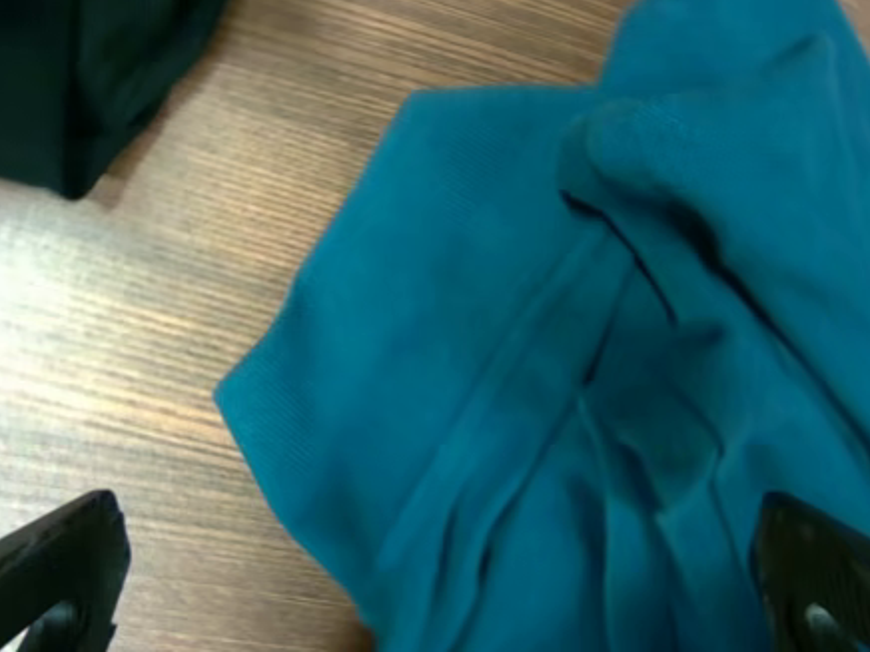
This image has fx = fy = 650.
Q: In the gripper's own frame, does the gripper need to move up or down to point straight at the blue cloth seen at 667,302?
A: down
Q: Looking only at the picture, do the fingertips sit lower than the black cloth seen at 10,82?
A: yes
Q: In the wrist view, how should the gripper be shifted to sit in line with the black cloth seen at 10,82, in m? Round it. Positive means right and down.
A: (-0.10, -0.05)
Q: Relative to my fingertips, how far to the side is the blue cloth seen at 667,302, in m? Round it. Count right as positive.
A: 0.07
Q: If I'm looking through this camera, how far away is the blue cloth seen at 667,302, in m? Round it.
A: 0.21
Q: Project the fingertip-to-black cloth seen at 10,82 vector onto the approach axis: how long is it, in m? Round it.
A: 0.08
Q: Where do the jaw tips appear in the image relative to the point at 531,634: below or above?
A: above
